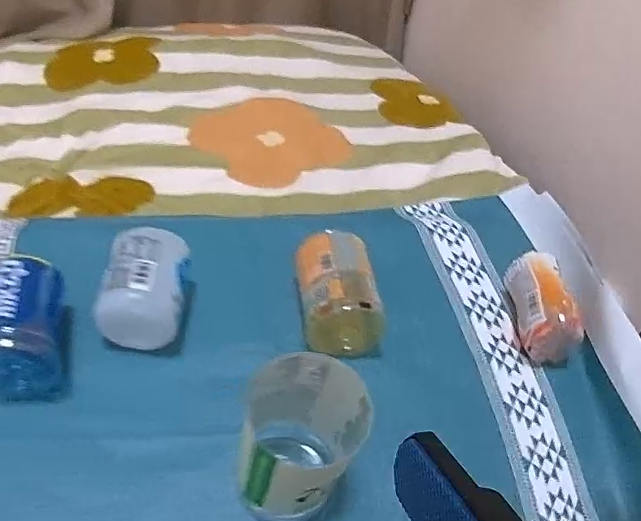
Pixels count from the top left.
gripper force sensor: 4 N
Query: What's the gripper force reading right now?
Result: 4 N
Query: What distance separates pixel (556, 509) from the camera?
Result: 326 mm.
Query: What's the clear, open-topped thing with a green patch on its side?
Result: It's a see-through plastic cup.
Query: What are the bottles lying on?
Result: a teal cloth with a patterned band
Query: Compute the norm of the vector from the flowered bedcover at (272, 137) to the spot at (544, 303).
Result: 625 mm.
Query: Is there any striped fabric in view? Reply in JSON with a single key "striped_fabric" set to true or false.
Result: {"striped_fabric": true}
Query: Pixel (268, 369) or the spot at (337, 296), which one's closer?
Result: Pixel (268, 369).
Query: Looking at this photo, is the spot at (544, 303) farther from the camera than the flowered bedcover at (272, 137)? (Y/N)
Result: N.
